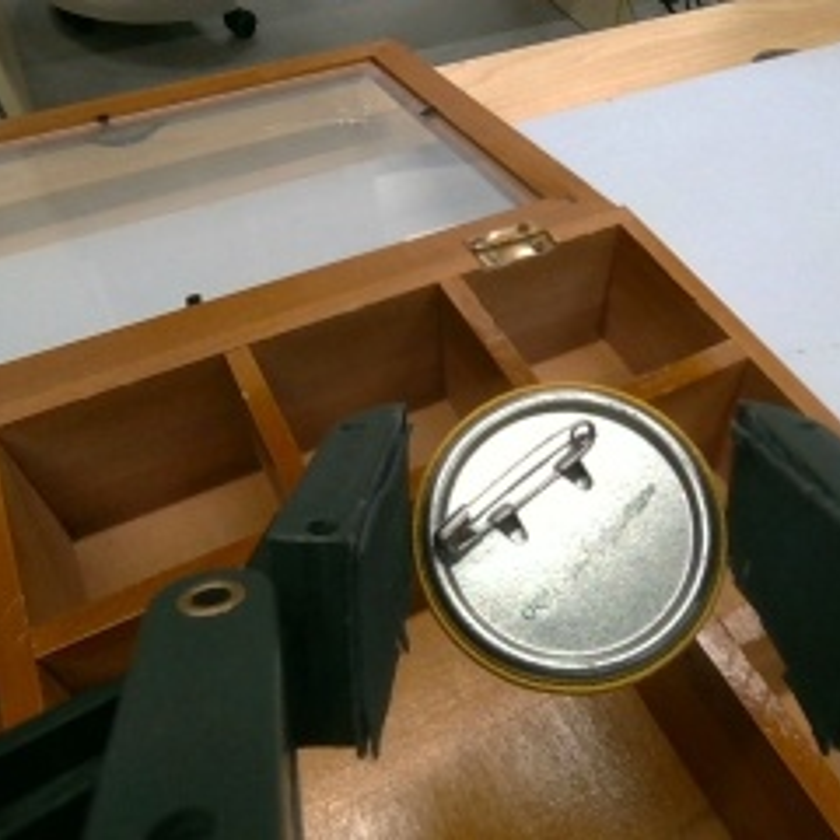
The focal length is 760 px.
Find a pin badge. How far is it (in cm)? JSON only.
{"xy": [565, 537], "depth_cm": 9.4}
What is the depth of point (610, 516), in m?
0.095
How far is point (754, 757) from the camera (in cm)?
15.5
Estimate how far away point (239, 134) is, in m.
0.318
